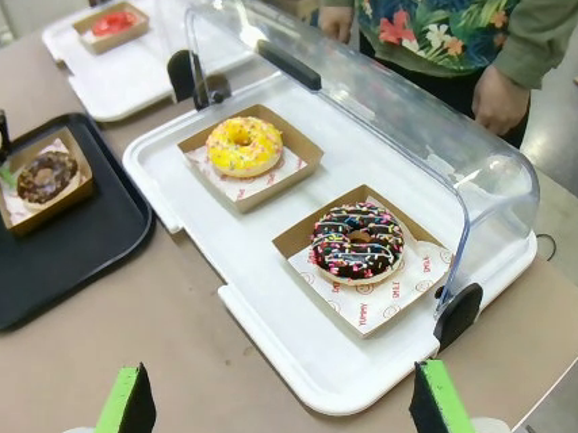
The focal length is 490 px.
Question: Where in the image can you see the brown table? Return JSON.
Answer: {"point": [233, 428]}

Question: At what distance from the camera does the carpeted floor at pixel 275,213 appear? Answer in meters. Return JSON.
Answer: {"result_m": null}

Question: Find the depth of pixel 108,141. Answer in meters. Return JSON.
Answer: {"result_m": 0.672}

